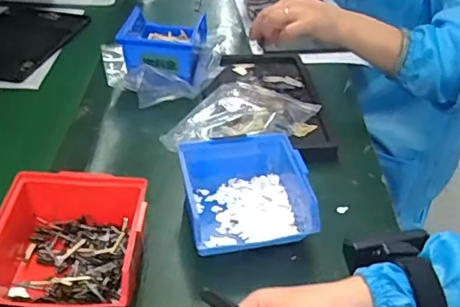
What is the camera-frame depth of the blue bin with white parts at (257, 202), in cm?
54.5
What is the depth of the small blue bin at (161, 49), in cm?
78.8
